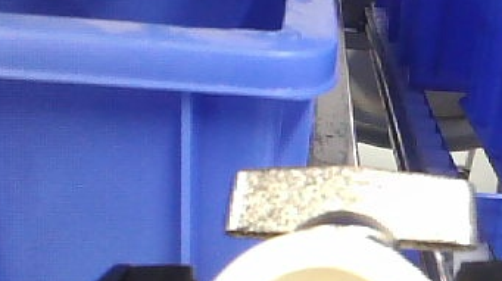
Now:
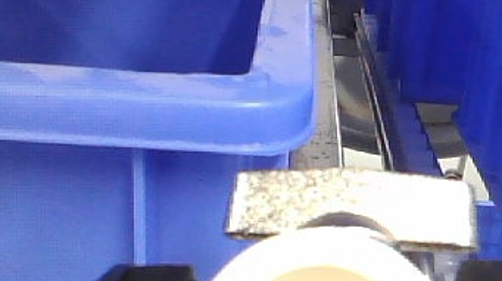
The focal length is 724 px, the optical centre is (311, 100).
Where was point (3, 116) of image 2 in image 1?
[73, 62]
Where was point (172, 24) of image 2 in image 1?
[193, 11]
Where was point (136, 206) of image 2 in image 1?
[182, 146]
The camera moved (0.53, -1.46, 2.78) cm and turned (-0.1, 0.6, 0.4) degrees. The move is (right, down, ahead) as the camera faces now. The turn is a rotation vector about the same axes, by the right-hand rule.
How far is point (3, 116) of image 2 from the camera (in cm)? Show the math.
Match in image 1: (73, 62)
Lens distortion: small
Without the rotation = (73, 62) rotated by (0.1, -0.6, -0.4) degrees = (64, 62)
Disparity in x = 64 - 3 = 61 px
Pixels from centre = 64 - 311 = -247 px
Depth = (focal length × move right - pixels from centre × move ahead) / disparity = (724 × 0.53 - (-247) × 2.78) / 61 = (383.72 - (-686.66)) / 61 = 1070.38 / 61 = 17.5 cm
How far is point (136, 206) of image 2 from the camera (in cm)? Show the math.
Match in image 1: (182, 146)
Lens distortion: small
Without the rotation = (182, 146) rotated by (0.1, -0.6, -0.4) degrees = (174, 146)
Disparity in y = 146 - 206 = -60 px
Pixels from centre = 146 - 100 = 46 px
Depth = (focal length × move down - pixels from centre × move ahead) / disparity = (724 × (-1.46) - 46 × 2.78) / (-60) = (-1057.04 - 127.88) / (-60) = -1184.92 / (-60) = 19.7 cm
